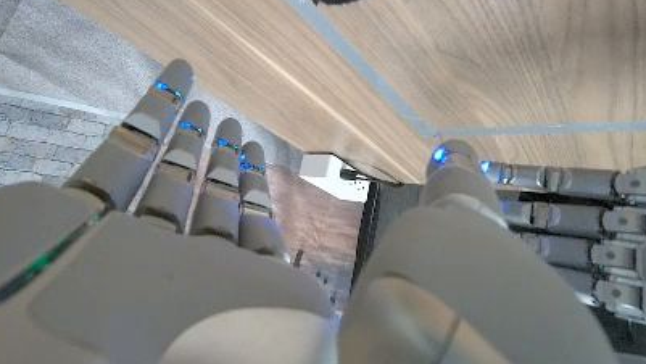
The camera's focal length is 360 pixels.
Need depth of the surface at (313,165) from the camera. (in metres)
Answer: 0.670 metres.
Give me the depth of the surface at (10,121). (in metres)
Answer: 0.362 metres.
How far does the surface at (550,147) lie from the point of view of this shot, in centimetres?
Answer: 43.9 centimetres.
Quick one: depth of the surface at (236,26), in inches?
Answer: 13.4 inches.
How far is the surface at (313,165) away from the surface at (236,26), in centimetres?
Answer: 35.5 centimetres.
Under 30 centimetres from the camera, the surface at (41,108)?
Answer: No.
